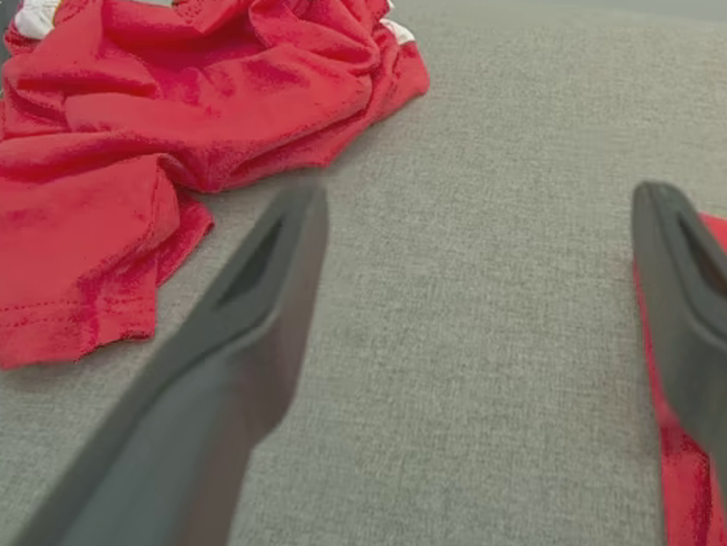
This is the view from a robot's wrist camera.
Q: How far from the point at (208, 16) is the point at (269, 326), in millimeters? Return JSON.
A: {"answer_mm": 320}
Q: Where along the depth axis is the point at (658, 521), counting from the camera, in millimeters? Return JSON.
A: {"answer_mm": 213}
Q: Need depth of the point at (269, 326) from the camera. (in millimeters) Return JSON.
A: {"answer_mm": 83}
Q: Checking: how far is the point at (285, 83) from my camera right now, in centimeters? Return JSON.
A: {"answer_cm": 31.9}
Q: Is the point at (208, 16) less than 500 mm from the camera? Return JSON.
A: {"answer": true}
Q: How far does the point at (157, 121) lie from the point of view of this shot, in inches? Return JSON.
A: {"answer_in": 11.7}
